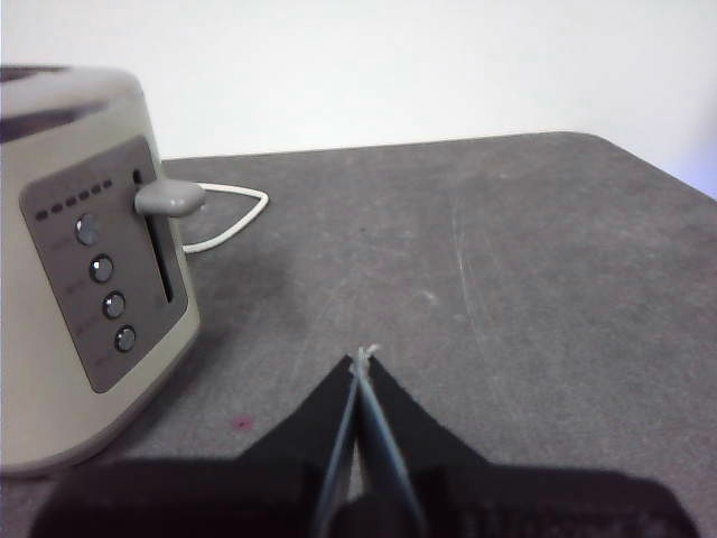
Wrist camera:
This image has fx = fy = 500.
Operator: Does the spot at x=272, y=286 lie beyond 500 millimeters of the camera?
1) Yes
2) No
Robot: 2
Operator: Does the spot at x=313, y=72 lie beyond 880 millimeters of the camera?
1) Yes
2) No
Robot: 2
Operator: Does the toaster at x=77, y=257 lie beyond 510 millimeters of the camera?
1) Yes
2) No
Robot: 2
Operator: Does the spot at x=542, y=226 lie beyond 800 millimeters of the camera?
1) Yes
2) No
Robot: 2
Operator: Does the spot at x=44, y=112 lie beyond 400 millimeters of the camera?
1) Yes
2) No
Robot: 2
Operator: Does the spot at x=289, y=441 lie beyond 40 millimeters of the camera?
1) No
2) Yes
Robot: 2
